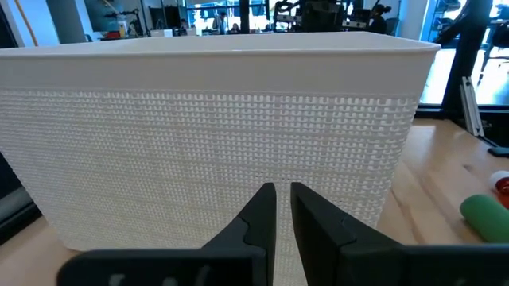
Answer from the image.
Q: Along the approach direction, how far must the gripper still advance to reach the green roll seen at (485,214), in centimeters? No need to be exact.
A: 15 cm.
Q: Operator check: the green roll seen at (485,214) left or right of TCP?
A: Right.
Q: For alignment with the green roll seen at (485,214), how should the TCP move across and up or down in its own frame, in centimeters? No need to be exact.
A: 25 cm to the right, 12 cm down.
